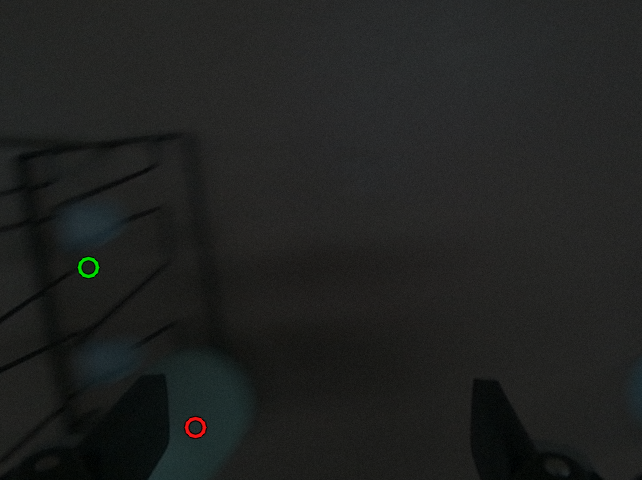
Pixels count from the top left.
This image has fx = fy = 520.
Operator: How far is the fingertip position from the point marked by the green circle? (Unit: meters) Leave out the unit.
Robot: 0.301
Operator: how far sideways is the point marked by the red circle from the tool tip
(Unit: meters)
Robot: left: 0.089
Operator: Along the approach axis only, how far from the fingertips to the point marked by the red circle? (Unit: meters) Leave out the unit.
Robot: 0.145
